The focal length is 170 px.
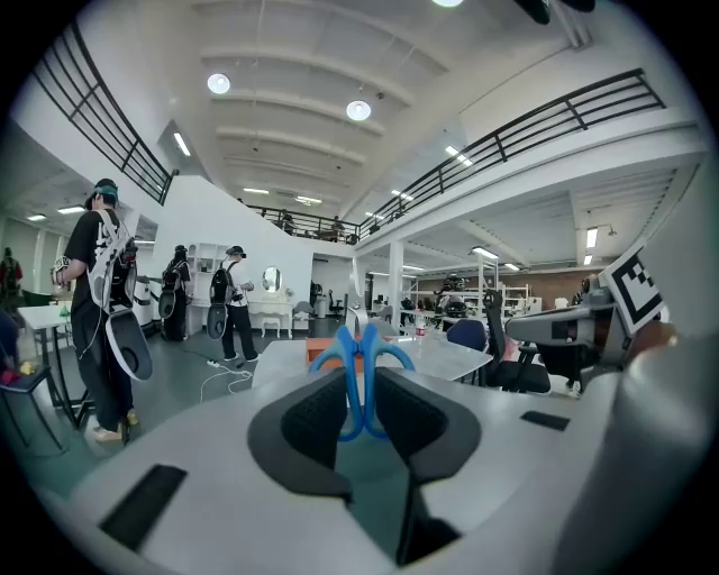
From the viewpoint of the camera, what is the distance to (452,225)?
9.087 ft

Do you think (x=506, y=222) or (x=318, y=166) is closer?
(x=506, y=222)

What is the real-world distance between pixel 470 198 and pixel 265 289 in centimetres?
421.0

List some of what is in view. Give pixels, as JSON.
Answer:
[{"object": "blue handles", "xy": [361, 377]}]

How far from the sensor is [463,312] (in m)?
2.532

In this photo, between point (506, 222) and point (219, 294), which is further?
point (506, 222)

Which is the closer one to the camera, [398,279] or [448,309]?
[448,309]

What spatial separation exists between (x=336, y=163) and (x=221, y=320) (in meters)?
6.702

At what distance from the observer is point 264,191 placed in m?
6.478

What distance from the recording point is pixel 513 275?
4.891 m

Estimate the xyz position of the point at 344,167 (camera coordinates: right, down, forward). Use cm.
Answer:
(-62.6, -484.6, 604.8)

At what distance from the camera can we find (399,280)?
390.3 centimetres

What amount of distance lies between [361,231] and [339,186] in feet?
9.126

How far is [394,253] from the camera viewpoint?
393.5cm

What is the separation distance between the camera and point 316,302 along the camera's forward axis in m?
6.103

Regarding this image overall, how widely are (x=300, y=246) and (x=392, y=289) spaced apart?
2454mm

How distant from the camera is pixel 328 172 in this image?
626.4 cm

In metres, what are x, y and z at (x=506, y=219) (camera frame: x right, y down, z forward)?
(3.044, -1.407, 2.747)
